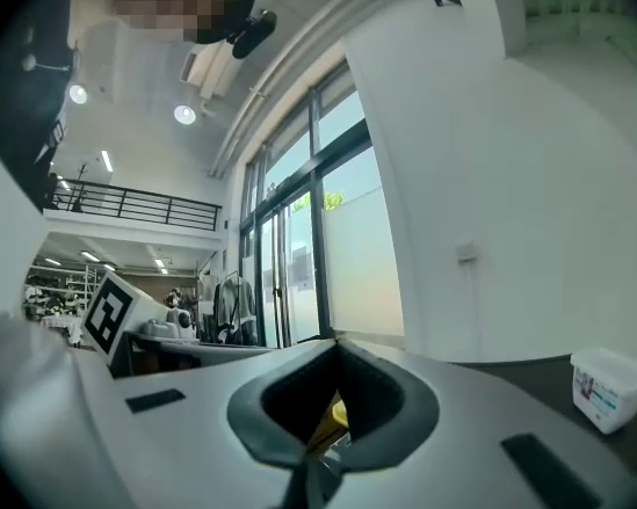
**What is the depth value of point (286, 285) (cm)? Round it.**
234 centimetres

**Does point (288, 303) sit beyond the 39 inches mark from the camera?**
Yep

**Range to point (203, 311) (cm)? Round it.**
312 centimetres

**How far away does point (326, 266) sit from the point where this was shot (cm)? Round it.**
181 centimetres

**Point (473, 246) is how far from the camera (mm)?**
628 millimetres

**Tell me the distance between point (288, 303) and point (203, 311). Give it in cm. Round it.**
211 centimetres

